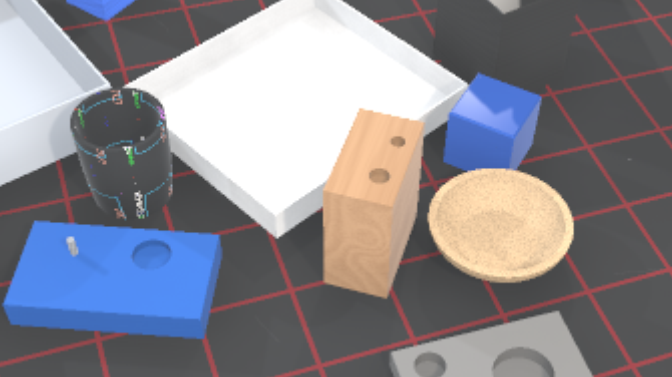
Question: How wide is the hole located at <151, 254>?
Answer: roughly 0.8 inches

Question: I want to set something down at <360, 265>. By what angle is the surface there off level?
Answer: roughly 90 deg

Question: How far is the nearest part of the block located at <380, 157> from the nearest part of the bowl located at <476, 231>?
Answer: roughly 0.4 inches

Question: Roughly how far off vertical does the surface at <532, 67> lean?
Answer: roughly 0 deg

